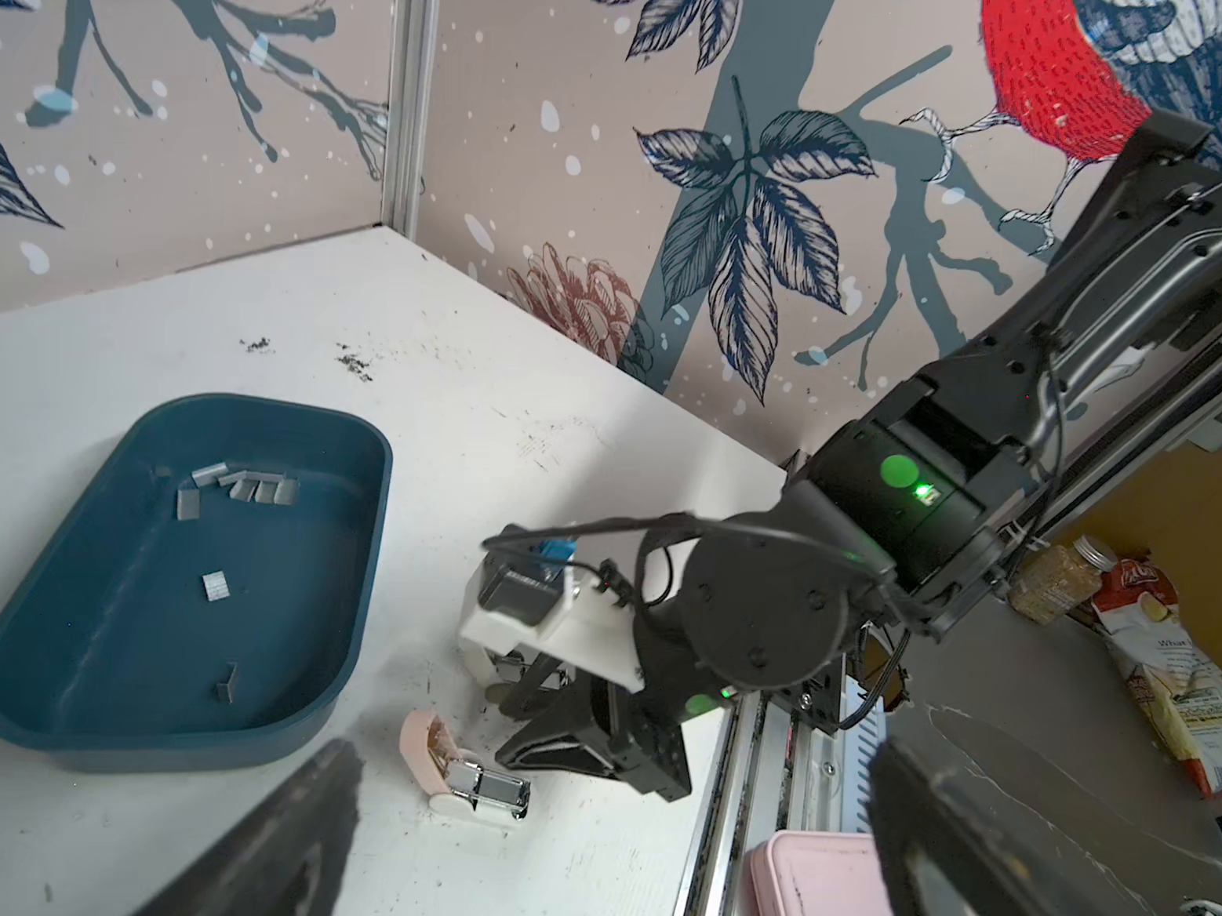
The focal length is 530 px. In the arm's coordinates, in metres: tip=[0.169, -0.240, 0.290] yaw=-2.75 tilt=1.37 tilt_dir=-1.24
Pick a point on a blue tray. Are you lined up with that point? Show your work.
Blue tray: at (110, 648)
Spot straight below the gripper: below the picture
Offset right in the picture ≈ -0.223 m
Offset up in the picture ≈ 0.141 m
Picture right, in the arm's axes = (cos(yaw), sin(yaw)) = (cos(-2.75), sin(-2.75)) = (-0.924, -0.382)
Picture up, in the arm's axes = (-sin(yaw), cos(yaw)) = (0.382, -0.924)
Move = offset right × picture right + offset up × picture up = -0.223 × (-0.924, -0.382) + 0.141 × (0.382, -0.924) = (0.260, -0.045) m
New position = tip + move = (0.169, -0.240) + (0.260, -0.045) = (0.429, -0.285) m
Length of the move = √(0.260² + (-0.045)²) = 0.264 m
Lined up (within 0.02 m)? 0.264 ≥ 0.02, so no
